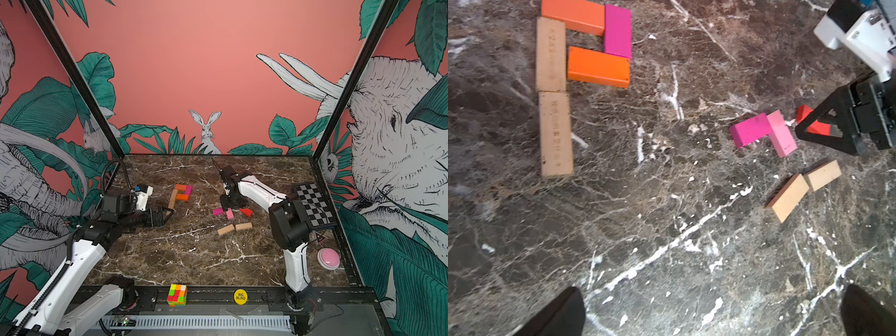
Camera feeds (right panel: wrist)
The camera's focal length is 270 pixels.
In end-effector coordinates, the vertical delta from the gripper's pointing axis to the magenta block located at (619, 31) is 6 centimetres up.
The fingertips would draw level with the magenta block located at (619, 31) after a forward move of 26 centimetres.
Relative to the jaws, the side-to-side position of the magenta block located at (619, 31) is 10 centimetres left.
